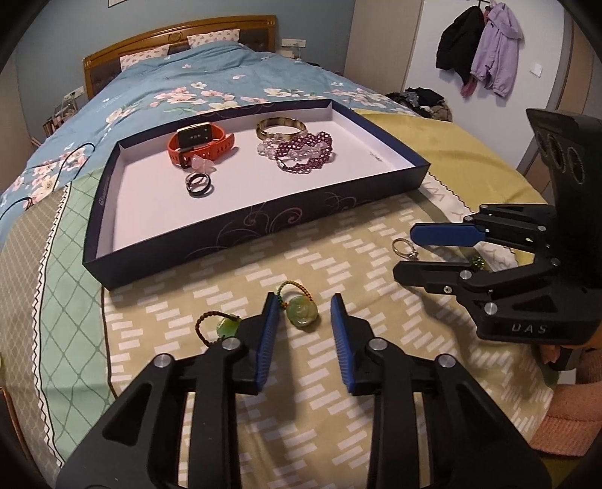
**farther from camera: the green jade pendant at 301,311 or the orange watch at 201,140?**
the orange watch

